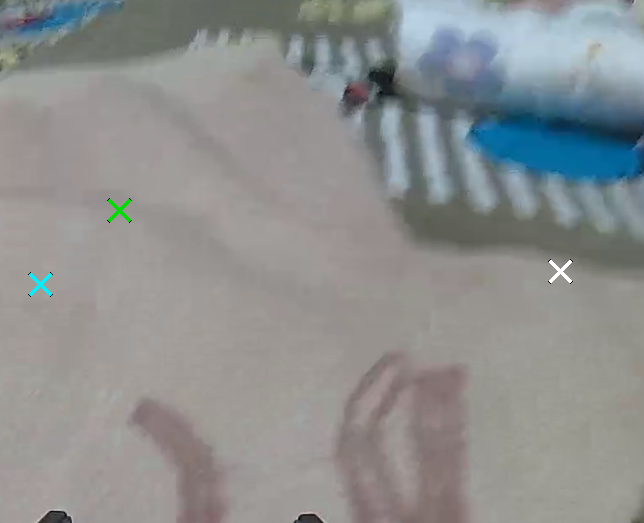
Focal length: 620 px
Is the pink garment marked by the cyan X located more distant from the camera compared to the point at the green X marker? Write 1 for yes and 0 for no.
0
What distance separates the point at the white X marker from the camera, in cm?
approximately 27.5 centimeters
